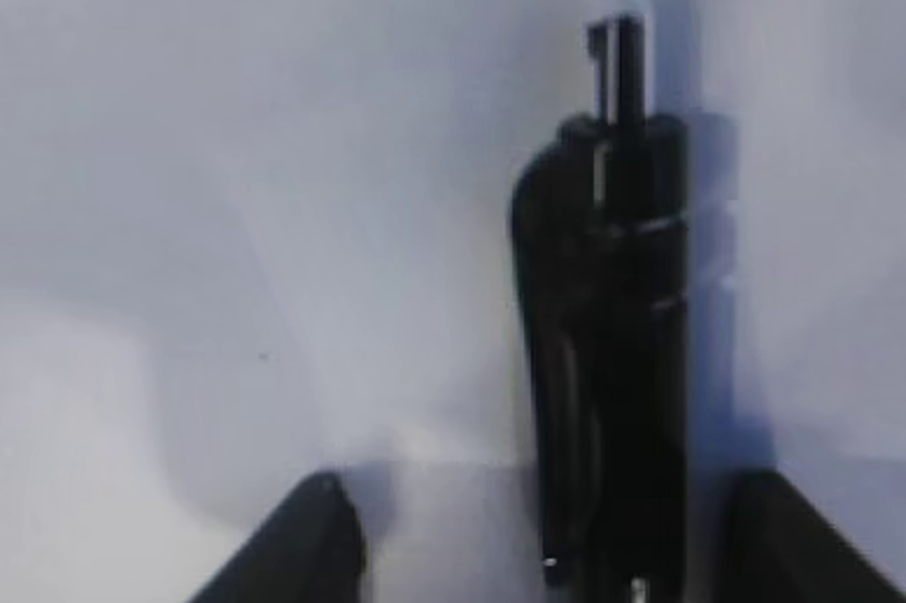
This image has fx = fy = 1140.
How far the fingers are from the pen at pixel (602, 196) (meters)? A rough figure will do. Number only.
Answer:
0.04
